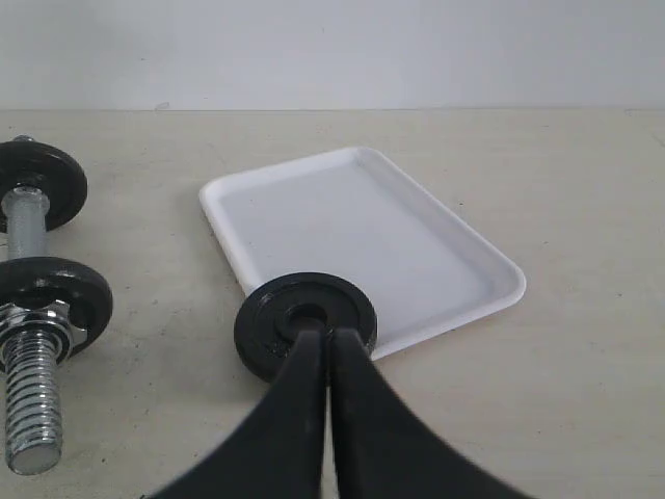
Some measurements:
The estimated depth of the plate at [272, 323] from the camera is thirty-three centimetres.
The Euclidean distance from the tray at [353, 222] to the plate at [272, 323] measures sixteen centimetres.
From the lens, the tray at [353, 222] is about forty-seven centimetres away.
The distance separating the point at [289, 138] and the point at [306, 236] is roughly twenty centimetres.
